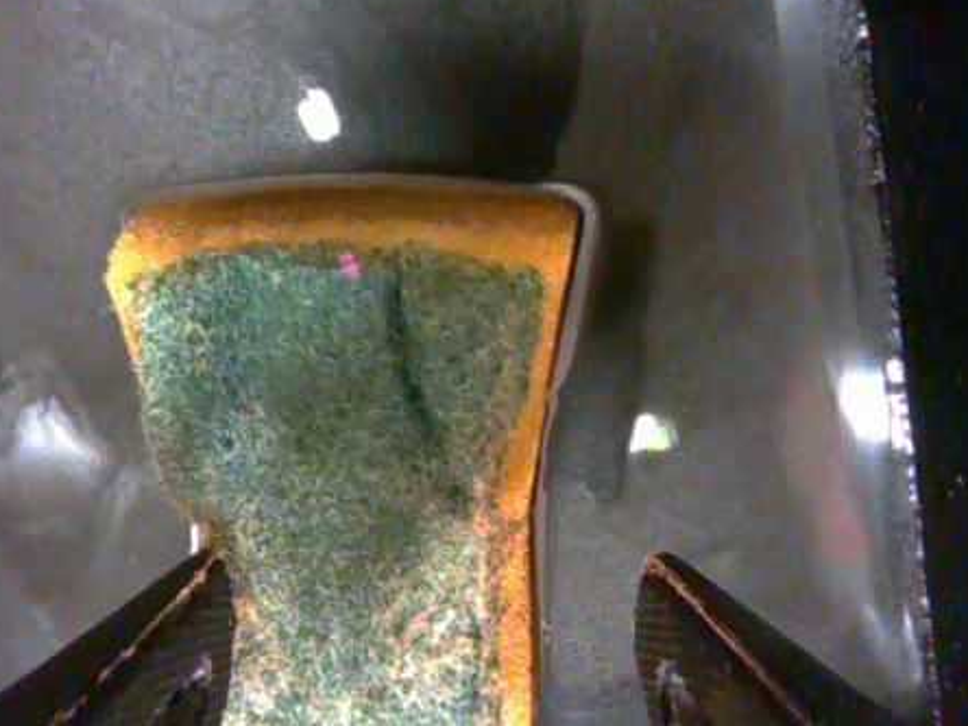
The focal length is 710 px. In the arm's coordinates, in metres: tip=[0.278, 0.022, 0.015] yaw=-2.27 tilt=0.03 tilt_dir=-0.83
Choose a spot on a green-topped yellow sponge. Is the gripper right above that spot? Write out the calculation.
Green-topped yellow sponge: at (341, 397)
Going straight down, the gripper lands at: (430, 583)
Error right in the image: about -0.011 m
Error up in the image: about 0.026 m
Image right, in the arm's axes = (cos(yaw), sin(yaw)) = (cos(-2.27), sin(-2.27)) = (-0.644, -0.765)
Image up, in the arm's axes = (-sin(yaw), cos(yaw)) = (0.765, -0.644)
Move = error right * image right + error up * image up = -0.011 * (-0.644, -0.765) + 0.026 * (0.765, -0.644) = (0.027, -0.008) m
New position = tip + move = (0.278, 0.022) + (0.027, -0.008) = (0.305, 0.014) m
Length of the move = sqrt(0.027^2 + (-0.008)^2) = 0.028 m
Lined up (within 0.02 m)? 0.028 >= 0.02, so no
